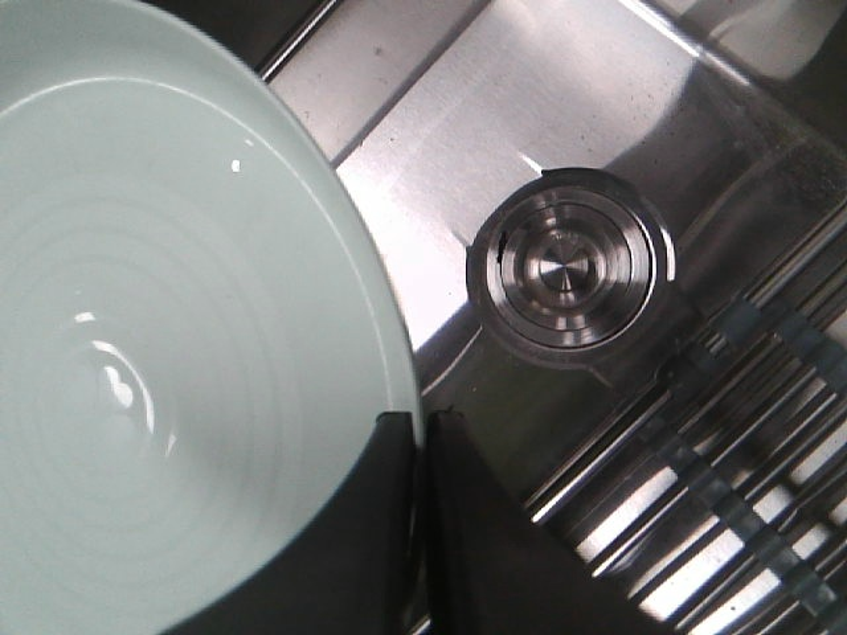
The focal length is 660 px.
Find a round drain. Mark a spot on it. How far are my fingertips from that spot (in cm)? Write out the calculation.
Where the fingertips would meet: pixel (422, 456), depth ≈ 12.0 cm
Round drain: pixel (565, 263), depth ≈ 44.7 cm
Ahead = object depth - fingertip depth = 44.7 - 12.0 = 32.7 cm
Right of the fingertips ≈ 9.8 cm
Down from the fingertips ≈ -5.0 cm
Straight-line distance = sqrt(ahead^2 + right^2 + down^2) = sqrt(32.7^2 + 9.8^2 + (-5.0)^2) = 34.5 cm
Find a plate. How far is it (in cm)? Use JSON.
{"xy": [204, 344], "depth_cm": 16.4}
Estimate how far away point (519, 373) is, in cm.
44.6
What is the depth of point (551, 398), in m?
0.437
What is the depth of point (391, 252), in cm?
48.3
